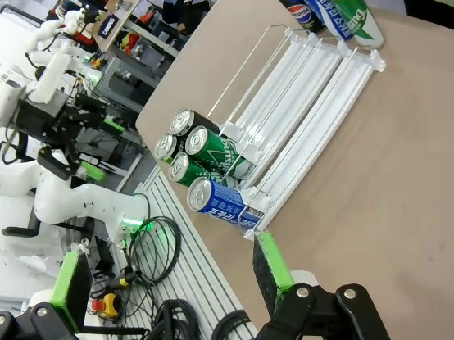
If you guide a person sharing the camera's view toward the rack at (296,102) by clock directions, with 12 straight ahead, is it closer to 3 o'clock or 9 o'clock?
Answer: 3 o'clock
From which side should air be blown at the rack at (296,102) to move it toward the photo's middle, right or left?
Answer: Right
